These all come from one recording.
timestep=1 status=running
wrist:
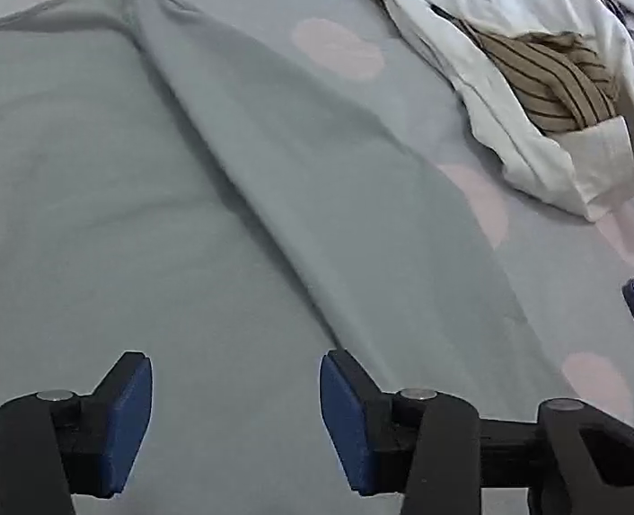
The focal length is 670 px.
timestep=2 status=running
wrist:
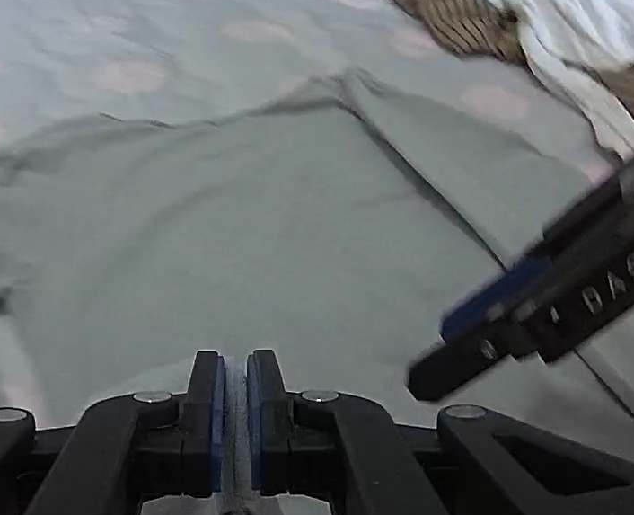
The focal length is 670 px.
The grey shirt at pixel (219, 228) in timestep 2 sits 0.461 meters from the camera.
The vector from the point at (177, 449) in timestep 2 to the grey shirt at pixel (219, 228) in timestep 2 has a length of 0.374 meters.
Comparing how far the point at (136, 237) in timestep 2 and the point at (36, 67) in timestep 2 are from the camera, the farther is the point at (36, 67) in timestep 2.
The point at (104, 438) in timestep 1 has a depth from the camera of 0.100 meters.
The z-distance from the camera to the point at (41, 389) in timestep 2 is 0.343 meters.
